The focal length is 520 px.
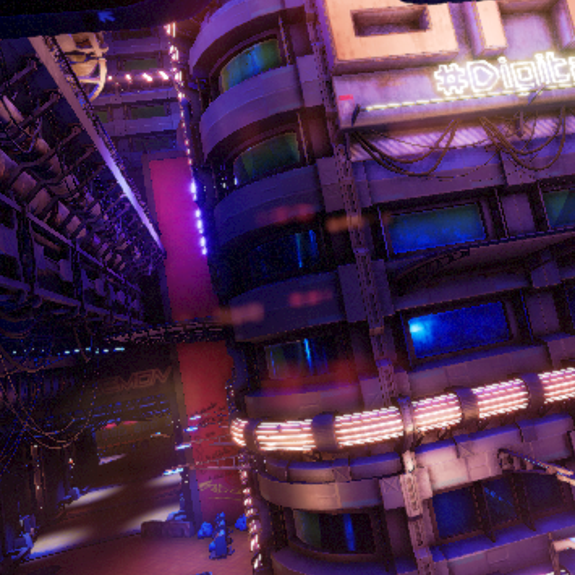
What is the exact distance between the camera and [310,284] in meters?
13.9

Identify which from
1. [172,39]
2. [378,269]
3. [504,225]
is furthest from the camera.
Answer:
[172,39]

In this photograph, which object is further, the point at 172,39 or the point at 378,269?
the point at 172,39

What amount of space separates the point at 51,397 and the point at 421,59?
1088 inches

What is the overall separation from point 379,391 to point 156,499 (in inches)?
1510

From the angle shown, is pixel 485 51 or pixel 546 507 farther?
pixel 546 507

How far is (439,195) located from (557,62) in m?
5.02

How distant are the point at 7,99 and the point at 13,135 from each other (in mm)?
840

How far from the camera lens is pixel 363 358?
13988mm

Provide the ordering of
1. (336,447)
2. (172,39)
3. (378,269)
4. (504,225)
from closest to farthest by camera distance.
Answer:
(336,447), (378,269), (504,225), (172,39)

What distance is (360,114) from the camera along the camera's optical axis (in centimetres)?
1330

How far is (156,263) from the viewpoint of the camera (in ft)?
116

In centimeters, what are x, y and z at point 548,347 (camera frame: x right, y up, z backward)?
(721, -163, -1421)

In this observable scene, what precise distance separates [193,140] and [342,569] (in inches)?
541

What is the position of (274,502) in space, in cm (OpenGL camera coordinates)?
(-34, -607, -1503)

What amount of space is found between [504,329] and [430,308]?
2457 millimetres

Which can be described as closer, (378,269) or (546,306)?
(378,269)

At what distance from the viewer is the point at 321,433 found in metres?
12.9

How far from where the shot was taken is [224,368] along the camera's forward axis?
120ft

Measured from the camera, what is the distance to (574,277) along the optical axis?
14694 millimetres

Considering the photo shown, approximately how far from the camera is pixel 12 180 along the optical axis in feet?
46.4

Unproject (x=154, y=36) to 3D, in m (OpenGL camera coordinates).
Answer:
(-12.20, 23.25, -47.05)

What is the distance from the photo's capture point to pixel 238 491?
35.8 meters
